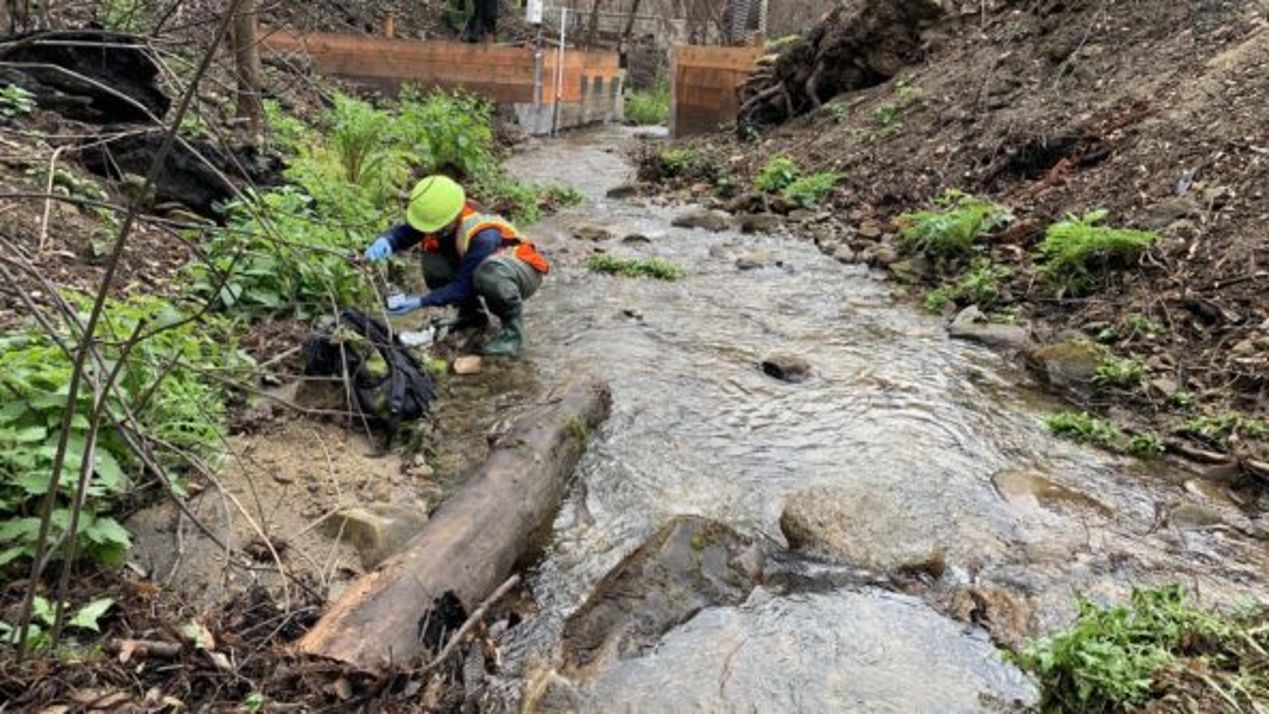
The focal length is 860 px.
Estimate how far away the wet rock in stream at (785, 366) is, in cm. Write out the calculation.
Edge pixels: (759, 366), (810, 370)
Physical size: about 35.0 cm
Apparent size = sqrt((810 - 759)^2 + (370 - 366)^2) = 51 px
Distance = focal length * physical size / apparent size = 860 * 35.0 / 51 = 590.2 cm
